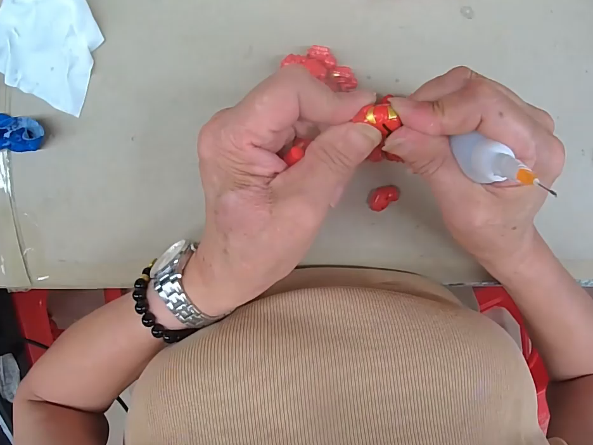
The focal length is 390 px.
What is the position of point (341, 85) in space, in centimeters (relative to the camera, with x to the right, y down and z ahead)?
(2.8, -9.0, 24.1)

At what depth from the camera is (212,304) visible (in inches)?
7.61

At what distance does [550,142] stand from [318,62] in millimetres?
148

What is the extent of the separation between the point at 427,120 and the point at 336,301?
11.3 cm

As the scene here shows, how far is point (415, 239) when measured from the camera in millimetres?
282

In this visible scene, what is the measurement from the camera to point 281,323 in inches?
8.16

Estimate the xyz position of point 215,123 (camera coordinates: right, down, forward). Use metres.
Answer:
(-0.034, -0.042, 0.157)

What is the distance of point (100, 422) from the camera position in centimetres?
23.1

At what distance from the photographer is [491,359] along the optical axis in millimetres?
187

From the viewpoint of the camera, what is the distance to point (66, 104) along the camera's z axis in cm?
22.9

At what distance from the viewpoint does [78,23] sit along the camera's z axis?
0.675 feet

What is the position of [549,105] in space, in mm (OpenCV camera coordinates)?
(198, -103, 255)

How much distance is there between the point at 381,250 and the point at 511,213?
0.12 meters

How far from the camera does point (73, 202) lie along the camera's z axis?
0.25m

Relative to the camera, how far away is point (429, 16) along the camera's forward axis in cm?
23.9
